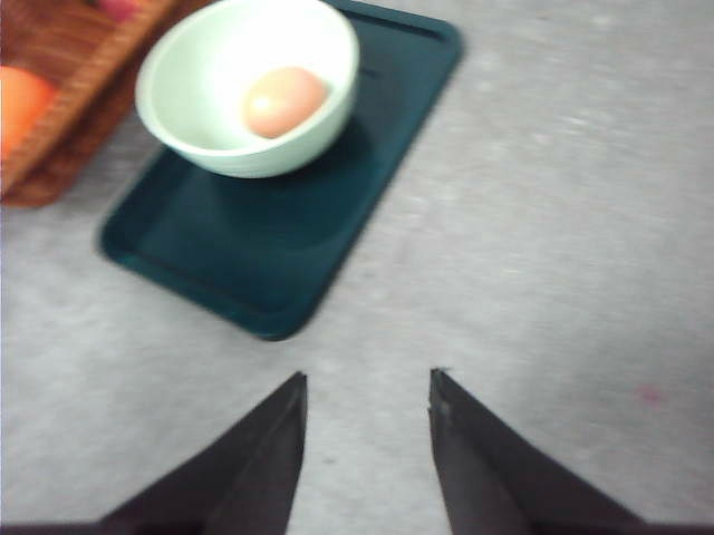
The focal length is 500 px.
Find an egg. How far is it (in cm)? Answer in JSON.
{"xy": [286, 95], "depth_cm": 31.3}
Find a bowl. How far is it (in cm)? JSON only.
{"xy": [196, 75], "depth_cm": 33.2}
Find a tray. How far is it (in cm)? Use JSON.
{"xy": [253, 250], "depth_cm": 31.7}
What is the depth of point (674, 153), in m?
0.31
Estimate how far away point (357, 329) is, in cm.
28.9
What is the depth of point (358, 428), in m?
0.26
